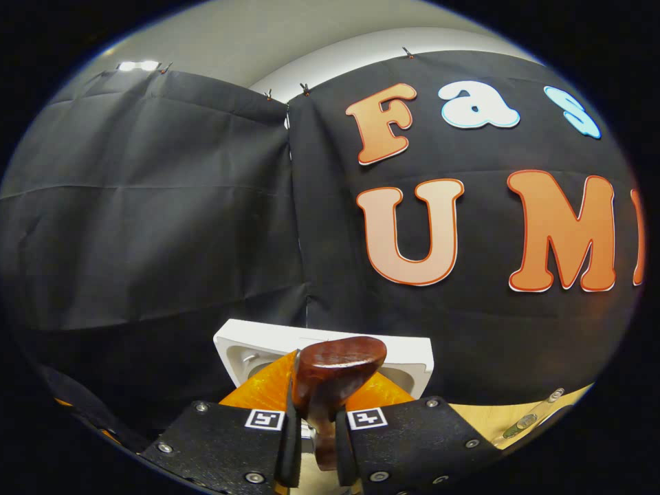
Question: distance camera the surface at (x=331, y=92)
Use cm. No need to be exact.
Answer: 76cm or so.

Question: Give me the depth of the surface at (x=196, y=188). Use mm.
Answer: It's about 581mm away.

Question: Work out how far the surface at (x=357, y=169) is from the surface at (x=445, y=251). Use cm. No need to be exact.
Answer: Just about 43cm.

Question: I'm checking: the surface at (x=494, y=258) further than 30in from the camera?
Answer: No.

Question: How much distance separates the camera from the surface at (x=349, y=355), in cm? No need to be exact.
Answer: 7cm.

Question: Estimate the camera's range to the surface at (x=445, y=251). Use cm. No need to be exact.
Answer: Close to 52cm.

